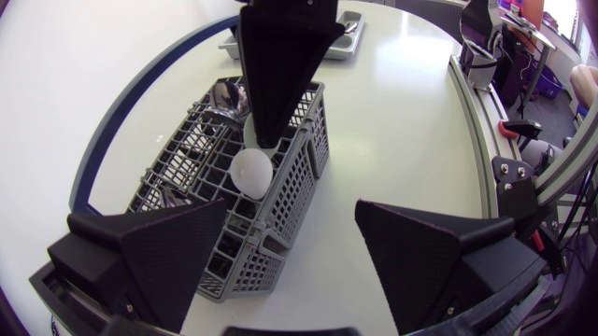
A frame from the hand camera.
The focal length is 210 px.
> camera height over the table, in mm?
around 252 millimetres
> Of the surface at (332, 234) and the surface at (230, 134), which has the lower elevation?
the surface at (332, 234)
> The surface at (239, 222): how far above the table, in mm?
around 116 millimetres
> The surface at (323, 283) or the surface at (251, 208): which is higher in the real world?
the surface at (251, 208)
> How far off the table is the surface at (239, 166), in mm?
around 149 millimetres
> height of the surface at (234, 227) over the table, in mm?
around 114 millimetres
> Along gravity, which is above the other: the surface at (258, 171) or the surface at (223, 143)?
the surface at (258, 171)
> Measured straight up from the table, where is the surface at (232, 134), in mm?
around 122 millimetres
